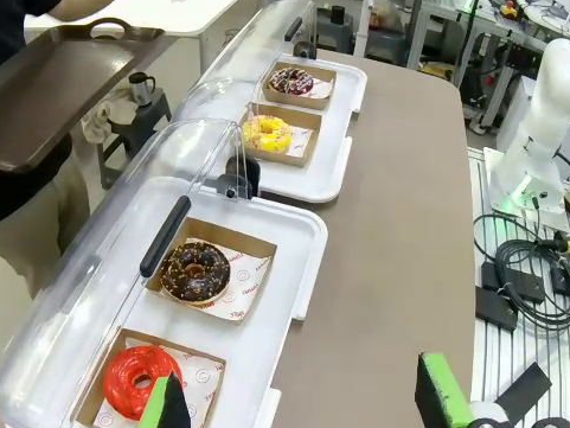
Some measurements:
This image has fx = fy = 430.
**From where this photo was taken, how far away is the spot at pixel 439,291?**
Roughly 60.3cm from the viewpoint.

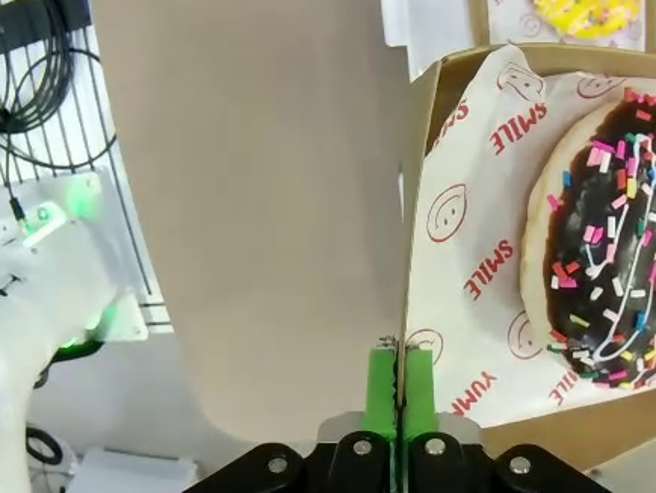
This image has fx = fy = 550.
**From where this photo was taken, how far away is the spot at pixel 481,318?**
Roughly 16.5cm from the viewpoint.

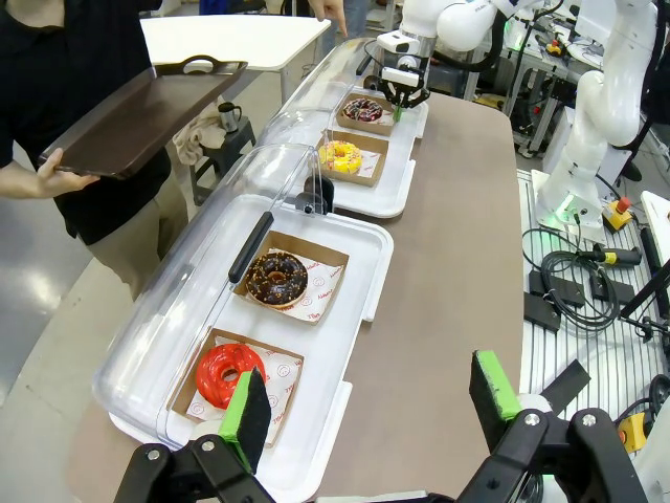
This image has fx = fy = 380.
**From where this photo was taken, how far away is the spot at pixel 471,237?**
Roughly 67.2cm from the viewpoint.

